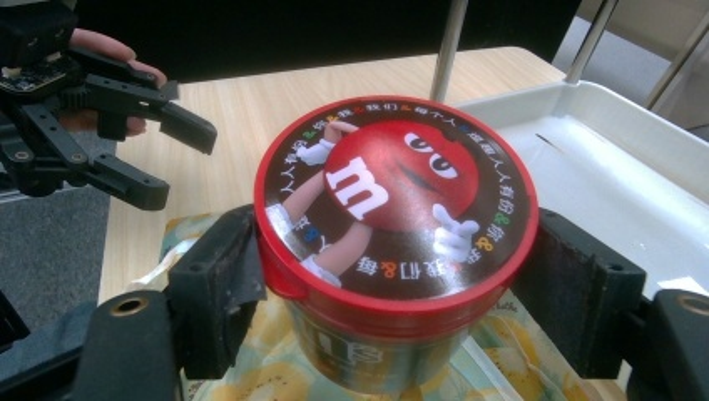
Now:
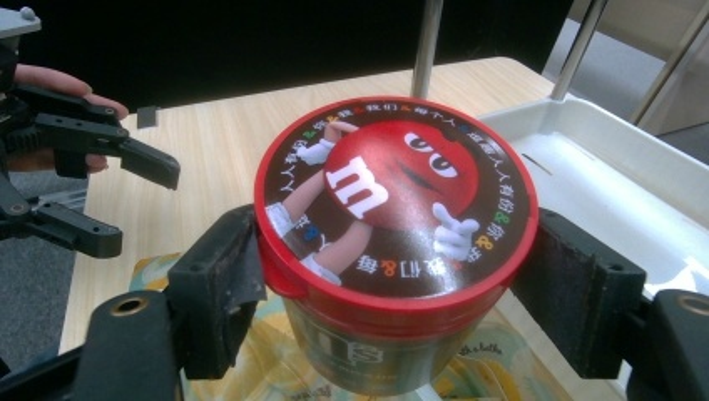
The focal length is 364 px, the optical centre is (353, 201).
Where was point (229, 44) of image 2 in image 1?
[244, 26]
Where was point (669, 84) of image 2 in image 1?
[674, 83]
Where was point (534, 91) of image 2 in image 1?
[545, 79]
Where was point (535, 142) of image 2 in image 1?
[548, 124]
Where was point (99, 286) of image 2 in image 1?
[132, 243]
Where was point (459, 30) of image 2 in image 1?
[468, 23]
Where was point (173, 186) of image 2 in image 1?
[208, 151]
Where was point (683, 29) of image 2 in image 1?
[690, 29]
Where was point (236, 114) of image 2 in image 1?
[256, 91]
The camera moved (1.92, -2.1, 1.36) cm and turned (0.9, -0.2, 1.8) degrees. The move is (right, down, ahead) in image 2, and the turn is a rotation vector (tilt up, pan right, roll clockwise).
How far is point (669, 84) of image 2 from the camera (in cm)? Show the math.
Same point in image 1: (674, 83)
Lens distortion: small
With the camera's turn undone = (674, 83) rotated by (-0.9, 0.2, -1.8) degrees = (671, 79)
Disparity in y = 79 - 84 = -5 px, too small to triangulate
Estimated depth ≈ 137.5 cm
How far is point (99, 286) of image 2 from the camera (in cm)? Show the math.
Same point in image 1: (132, 243)
Lens distortion: small
With the camera's turn undone = (132, 243) rotated by (-0.9, 0.2, -1.8) degrees = (135, 256)
Disparity in x = 135 - 99 = 36 px
Pixels from centre = 135 - 353 = -218 px
Depth = (focal length × move right - pixels from centre × move ahead) / disparity = (364 × 1.92 - (-218) × 1.36) / 36 = (698.88 - (-296.48)) / 36 = 995.36 / 36 = 27.6 cm
